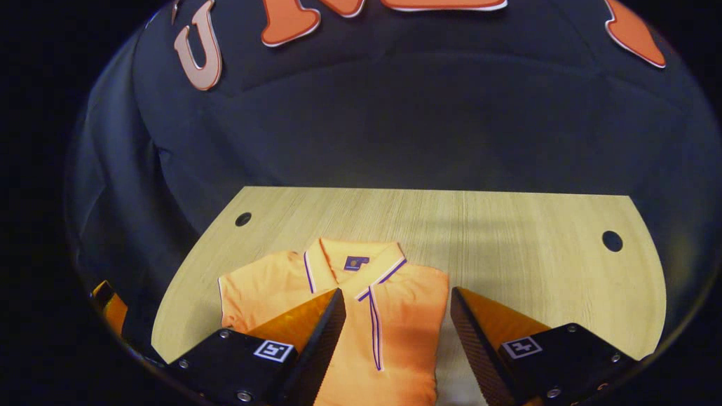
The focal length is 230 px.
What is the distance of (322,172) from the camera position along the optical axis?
0.501m

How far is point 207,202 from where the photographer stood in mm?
643

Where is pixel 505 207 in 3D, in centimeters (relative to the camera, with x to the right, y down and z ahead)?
(26.3, 1.0, 35.0)

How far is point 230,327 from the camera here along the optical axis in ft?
0.935

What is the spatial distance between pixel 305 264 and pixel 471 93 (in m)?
0.387

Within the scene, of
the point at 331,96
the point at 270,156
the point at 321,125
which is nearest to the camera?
the point at 331,96

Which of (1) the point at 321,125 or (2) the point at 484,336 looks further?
(1) the point at 321,125

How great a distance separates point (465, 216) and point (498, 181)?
9.8 centimetres

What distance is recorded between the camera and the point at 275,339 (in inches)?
3.33

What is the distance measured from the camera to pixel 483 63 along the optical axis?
195 millimetres

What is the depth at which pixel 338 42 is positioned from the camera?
0.769ft

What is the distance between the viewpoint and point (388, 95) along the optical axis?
291 millimetres

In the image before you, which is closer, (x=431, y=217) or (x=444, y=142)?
(x=444, y=142)

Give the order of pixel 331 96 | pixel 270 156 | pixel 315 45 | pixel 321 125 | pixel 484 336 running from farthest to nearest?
pixel 270 156
pixel 321 125
pixel 331 96
pixel 315 45
pixel 484 336

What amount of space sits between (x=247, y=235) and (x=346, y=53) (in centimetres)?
45.7

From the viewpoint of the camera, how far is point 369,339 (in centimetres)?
23.7

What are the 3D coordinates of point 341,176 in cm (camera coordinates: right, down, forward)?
(-4.3, -6.6, 49.1)

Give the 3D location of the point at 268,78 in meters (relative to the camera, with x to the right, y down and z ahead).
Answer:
(-0.177, -0.248, 0.321)

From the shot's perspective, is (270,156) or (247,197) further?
(247,197)

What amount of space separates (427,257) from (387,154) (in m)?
0.214

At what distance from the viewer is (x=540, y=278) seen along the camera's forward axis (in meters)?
0.228

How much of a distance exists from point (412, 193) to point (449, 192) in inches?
2.97

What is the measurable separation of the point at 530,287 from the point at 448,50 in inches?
14.77
